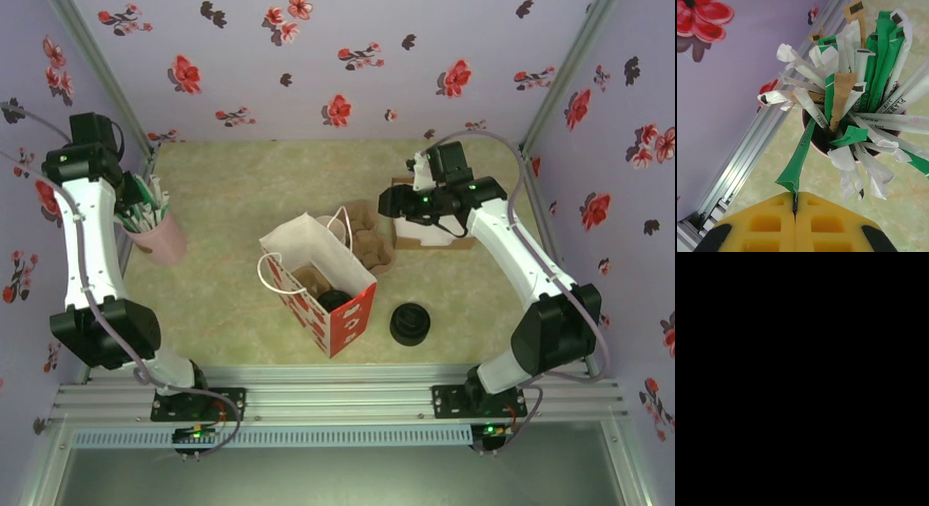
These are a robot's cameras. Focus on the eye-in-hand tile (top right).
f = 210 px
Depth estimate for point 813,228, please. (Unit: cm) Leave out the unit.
6.7
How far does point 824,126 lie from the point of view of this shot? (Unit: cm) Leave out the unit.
19.1
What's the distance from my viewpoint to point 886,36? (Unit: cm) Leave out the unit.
15.6
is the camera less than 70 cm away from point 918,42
Yes
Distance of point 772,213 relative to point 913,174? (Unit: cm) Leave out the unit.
33.8
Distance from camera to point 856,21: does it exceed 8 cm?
Yes
